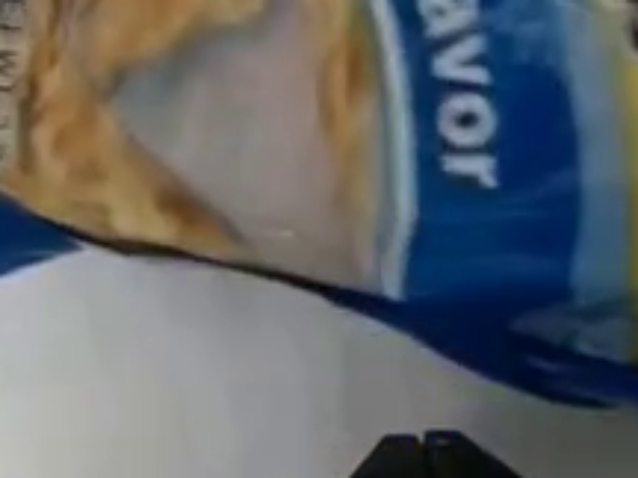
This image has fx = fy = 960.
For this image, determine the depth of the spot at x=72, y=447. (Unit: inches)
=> 5.3 in from the camera.
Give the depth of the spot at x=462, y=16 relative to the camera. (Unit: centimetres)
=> Around 7.8 cm.
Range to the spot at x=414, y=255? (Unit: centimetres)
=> I'd estimate 7.9 cm.
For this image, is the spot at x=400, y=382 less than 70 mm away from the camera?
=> no
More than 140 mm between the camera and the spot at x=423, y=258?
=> no
